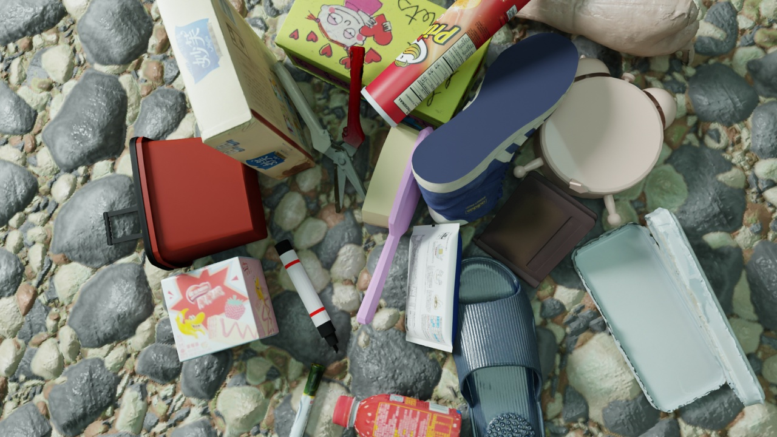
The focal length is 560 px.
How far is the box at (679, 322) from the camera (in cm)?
57.6
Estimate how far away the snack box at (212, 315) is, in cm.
63.4
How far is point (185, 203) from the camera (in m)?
0.573
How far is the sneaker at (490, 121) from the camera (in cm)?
61.3
